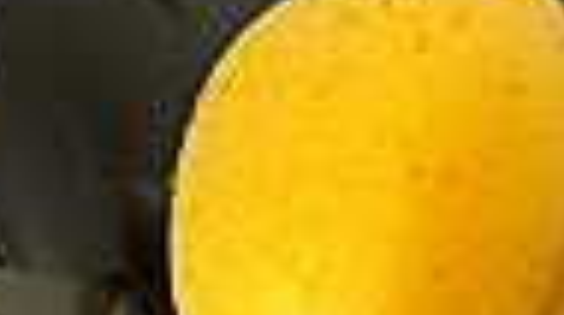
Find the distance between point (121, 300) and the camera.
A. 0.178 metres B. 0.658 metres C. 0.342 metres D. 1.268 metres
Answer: C
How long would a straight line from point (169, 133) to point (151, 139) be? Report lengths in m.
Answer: 0.016 metres.
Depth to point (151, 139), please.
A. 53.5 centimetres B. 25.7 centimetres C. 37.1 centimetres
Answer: C
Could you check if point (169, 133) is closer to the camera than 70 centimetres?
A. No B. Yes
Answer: B
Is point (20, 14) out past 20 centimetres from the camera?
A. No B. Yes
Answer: B
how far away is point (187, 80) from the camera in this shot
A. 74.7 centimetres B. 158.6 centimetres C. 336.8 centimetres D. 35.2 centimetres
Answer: D
